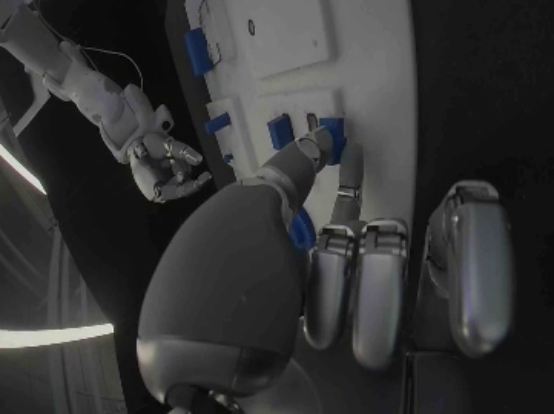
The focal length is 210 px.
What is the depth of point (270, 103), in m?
0.191
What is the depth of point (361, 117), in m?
0.129
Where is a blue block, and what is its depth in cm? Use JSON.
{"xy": [197, 46], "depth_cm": 25.7}
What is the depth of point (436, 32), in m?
0.075
